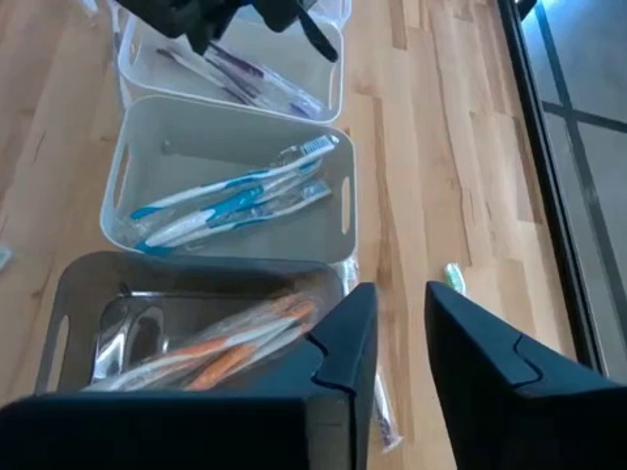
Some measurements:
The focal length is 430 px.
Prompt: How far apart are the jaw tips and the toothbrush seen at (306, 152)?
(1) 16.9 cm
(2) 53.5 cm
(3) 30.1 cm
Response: 3

